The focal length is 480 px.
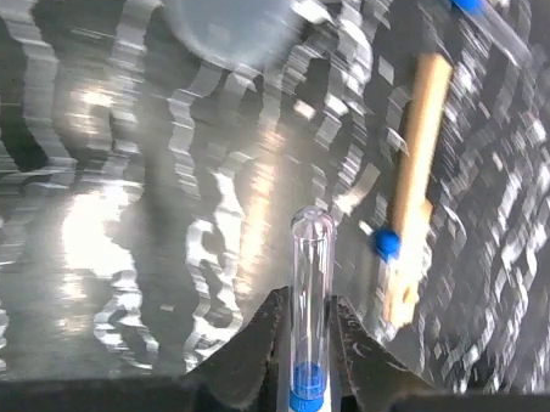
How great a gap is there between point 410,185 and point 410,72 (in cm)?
6.9

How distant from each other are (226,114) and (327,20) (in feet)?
0.235

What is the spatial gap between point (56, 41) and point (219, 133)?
74 millimetres

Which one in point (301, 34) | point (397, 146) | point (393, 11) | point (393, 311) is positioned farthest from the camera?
point (393, 311)

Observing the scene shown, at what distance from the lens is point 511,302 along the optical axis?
0.431m

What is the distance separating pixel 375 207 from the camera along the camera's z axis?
0.297 m

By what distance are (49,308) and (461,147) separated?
270mm

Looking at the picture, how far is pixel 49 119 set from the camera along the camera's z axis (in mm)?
191

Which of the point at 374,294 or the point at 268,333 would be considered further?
the point at 374,294

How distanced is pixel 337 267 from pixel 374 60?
0.124 metres

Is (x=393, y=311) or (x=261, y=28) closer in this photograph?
(x=261, y=28)

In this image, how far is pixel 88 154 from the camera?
0.662 ft

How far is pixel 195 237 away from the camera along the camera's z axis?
0.237m

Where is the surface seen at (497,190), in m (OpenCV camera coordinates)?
(0.177, -0.013, 0.364)

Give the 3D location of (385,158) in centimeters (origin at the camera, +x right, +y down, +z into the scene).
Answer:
(6.8, -2.9, 29.0)

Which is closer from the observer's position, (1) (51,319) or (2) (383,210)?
(1) (51,319)

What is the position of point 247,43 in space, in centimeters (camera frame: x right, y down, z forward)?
(-1.2, -7.4, 22.3)

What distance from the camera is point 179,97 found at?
0.214m

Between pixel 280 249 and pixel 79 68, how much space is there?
0.435ft

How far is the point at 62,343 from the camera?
0.217 metres

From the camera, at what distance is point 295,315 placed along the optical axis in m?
0.150

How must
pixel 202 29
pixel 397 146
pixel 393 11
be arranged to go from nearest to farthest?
pixel 202 29
pixel 393 11
pixel 397 146

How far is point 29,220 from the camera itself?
19.7cm
